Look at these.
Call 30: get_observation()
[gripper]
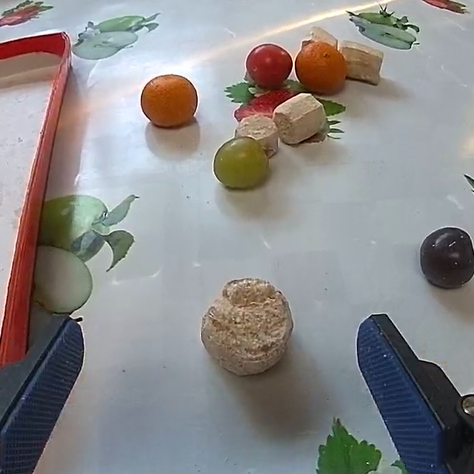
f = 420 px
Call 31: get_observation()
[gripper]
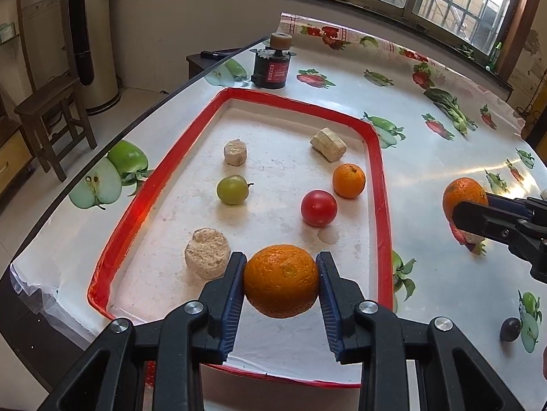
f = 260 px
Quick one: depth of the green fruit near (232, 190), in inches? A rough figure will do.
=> Looks like 8 in.
